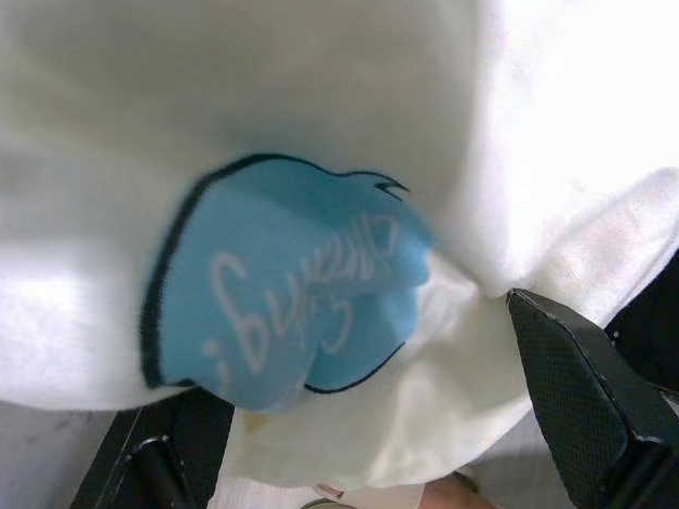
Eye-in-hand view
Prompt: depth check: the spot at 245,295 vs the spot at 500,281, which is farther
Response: The spot at 500,281 is more distant.

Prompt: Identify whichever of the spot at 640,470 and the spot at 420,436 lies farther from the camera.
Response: The more distant is the spot at 420,436.

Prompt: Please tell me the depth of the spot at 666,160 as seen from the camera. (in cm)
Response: Estimated at 10.5 cm.

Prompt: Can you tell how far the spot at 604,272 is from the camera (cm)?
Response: Close to 10.5 cm.

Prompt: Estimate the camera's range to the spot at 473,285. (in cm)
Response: 12.3 cm or so.

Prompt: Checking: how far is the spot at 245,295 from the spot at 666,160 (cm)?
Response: About 10.5 cm.

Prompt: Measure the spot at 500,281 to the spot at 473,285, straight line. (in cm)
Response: roughly 0.8 cm

